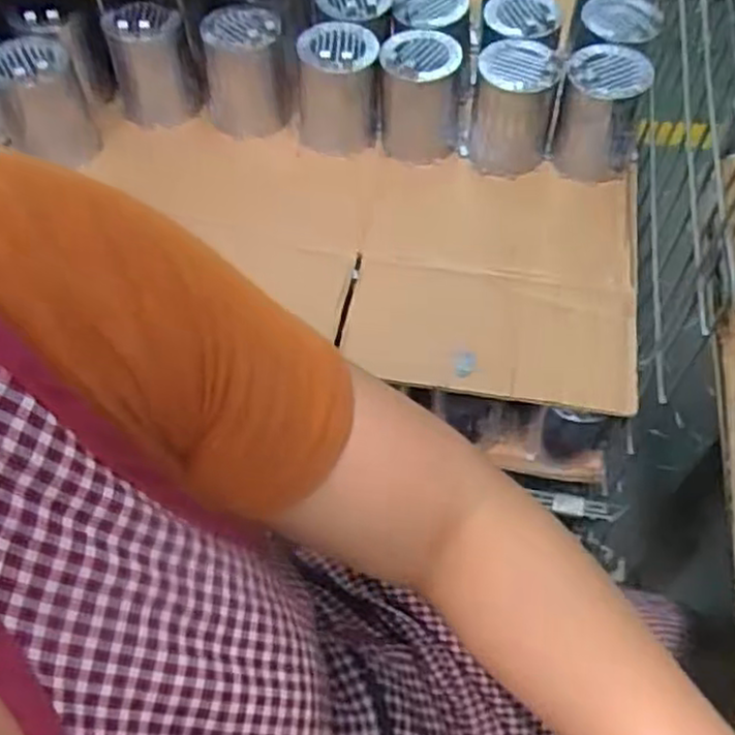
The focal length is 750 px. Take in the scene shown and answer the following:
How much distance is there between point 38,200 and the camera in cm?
24.2

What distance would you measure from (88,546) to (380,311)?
1.833 ft

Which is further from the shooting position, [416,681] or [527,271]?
[527,271]

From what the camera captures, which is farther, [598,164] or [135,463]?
[598,164]

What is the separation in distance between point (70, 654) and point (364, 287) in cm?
59.1

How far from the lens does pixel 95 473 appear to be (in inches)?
9.31

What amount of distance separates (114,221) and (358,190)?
24.46 inches

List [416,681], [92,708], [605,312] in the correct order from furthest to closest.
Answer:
[605,312], [416,681], [92,708]

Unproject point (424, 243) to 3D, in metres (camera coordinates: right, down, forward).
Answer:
(0.061, -0.132, 0.806)

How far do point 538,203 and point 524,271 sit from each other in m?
0.095

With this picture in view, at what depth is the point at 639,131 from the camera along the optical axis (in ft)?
2.607

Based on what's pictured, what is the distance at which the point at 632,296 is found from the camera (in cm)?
75.9

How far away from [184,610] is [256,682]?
0.044 metres

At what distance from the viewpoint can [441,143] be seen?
2.828 ft

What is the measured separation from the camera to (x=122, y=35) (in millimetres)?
821

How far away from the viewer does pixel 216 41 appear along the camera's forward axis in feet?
2.728

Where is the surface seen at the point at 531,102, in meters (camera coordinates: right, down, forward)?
(0.174, -0.279, 0.799)

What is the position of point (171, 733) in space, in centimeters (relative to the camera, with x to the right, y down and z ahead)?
(-6.6, 12.2, 25.0)

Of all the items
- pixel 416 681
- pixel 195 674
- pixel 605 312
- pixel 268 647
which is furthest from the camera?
pixel 605 312

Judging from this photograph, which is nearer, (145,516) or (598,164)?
(145,516)

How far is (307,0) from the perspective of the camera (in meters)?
0.897

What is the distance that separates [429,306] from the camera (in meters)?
0.771

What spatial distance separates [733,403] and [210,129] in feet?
2.153
